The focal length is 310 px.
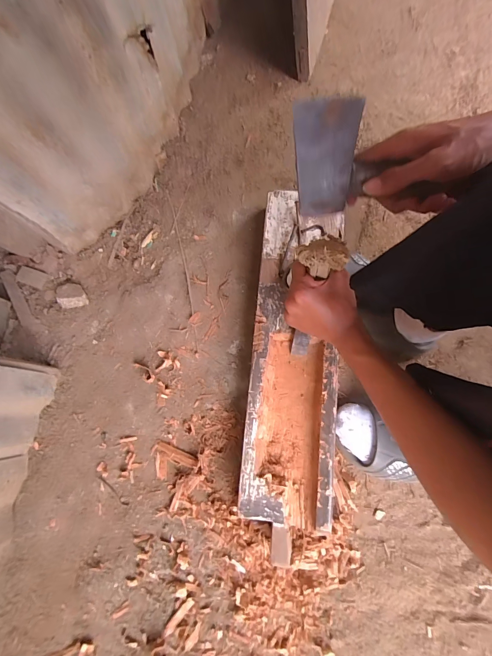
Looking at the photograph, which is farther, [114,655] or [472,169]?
[114,655]

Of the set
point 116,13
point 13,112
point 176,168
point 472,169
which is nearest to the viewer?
point 472,169

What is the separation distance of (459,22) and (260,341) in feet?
2.831

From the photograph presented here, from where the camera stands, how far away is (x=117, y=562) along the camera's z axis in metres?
0.467

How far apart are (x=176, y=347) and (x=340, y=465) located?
339 millimetres

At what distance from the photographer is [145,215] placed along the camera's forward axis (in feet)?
2.093

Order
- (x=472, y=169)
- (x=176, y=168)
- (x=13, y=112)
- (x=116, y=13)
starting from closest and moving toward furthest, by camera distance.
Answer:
(x=472, y=169) < (x=13, y=112) < (x=116, y=13) < (x=176, y=168)

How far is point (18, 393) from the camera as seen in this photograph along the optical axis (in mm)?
450

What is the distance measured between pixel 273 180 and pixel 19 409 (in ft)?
1.959

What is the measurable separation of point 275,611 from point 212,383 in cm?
34.5

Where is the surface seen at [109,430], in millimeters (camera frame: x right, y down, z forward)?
(-231, 173, 520)

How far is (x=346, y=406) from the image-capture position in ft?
1.640

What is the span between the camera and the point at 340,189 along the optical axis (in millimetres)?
339

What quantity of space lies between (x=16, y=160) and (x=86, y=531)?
543 millimetres

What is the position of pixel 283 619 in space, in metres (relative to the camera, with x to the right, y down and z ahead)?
(0.055, 0.430, 0.452)

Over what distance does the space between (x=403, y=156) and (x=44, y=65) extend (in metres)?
0.435

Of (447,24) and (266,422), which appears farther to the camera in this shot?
(447,24)

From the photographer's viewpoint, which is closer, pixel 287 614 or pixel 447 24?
pixel 287 614

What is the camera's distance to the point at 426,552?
46.7 cm

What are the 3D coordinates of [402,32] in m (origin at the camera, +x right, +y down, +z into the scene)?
(0.350, -0.660, 0.686)

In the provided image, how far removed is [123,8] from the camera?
43.7cm

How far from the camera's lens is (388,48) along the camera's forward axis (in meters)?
0.681

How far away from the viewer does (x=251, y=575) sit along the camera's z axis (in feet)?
1.517
